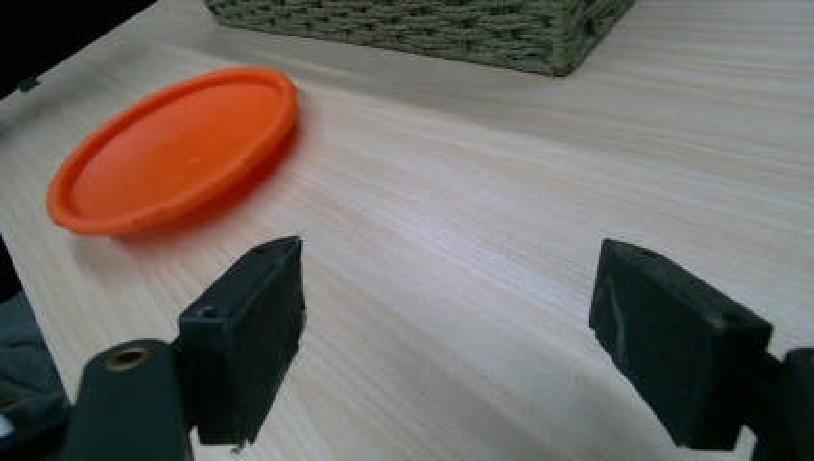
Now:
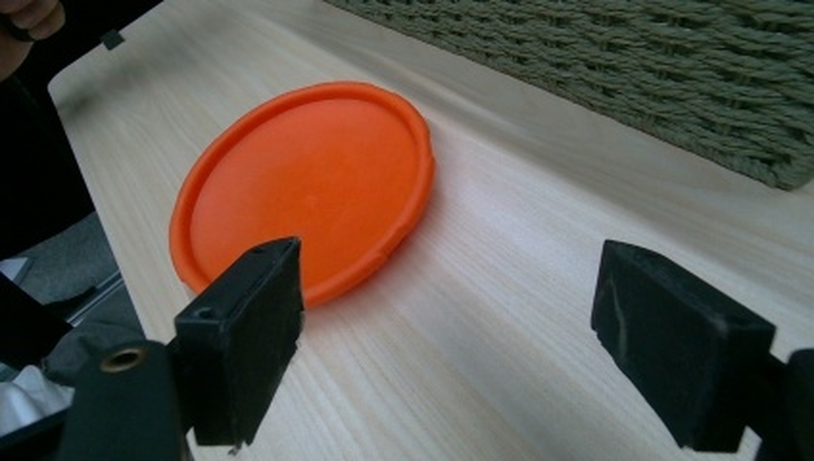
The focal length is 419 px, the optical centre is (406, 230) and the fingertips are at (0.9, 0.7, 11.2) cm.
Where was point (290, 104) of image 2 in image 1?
[181, 92]
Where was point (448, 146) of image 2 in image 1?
[313, 102]
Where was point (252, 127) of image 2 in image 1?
[143, 113]
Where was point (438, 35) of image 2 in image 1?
[310, 27]
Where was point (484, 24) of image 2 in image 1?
[336, 2]
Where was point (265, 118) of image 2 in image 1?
[157, 105]
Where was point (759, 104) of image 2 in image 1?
[518, 6]
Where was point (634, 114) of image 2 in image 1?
[453, 47]
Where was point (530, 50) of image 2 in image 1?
[372, 15]
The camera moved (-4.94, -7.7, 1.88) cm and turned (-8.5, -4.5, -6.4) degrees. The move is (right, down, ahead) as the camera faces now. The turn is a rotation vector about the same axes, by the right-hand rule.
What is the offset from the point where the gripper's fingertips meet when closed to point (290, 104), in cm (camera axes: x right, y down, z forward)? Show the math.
Same point in image 1: (181, 92)
Lens distortion: small
Without the rotation = (181, 92) rotated by (8.5, 4.5, 6.4) degrees = (229, 2)
Parallax in y = 2 − 104 = -102 px
Pixels from centre = 2 − 230 = -228 px
Depth = (focal length × move down − pixels from centre × move ahead) / parallax = (419 × (-7.7) − (-228) × 1.88) / (-102) = (-3226.3 − (-428.64)) / (-102) = -2797.66 / (-102) = 27.4 cm
Right of the camera = (x − centre x) × depth / focal length = (290 − 406) × 27.4 / 419 = -7.6 cm
Down from the camera = (y − centre y) × depth / focal length = (104 − 230) × 27.4 / 419 = -8.2 cm
Offset = (right, down, depth) − fingertips = (-7.6, -8.2, 27.4) − (0.9, 0.7, 11.2) = (-8.5, -8.9, 16.2) cm
Between the fingers? no
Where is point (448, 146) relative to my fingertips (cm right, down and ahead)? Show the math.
Same point in image 1: (313, 102)
Lens distortion: small
Without the rotation = (313, 102) rotated by (8.5, 4.5, 6.4) degrees = (361, 24)
Parallax in y = 24 − 146 = -122 px
Pixels from centre = 24 − 230 = -206 px
Depth = (focal length × move down − pixels from centre × move ahead) / parallax = (419 × (-7.7) − (-206) × 1.88) / (-122) = (-3226.3 − (-387.28)) / (-122) = -2839.02 / (-122) = 23.3 cm
Right of the camera = (x − centre x) × depth / focal length = (448 − 406) × 23.3 / 419 = 2.3 cm
Down from the camera = (y − centre y) × depth / focal length = (146 − 230) × 23.3 / 419 = -4.7 cm
Offset = (right, down, depth) − fingertips = (2.3, -4.7, 23.3) − (0.9, 0.7, 11.2) = (1.4, -5.4, 12.1) cm
Between the fingers? no
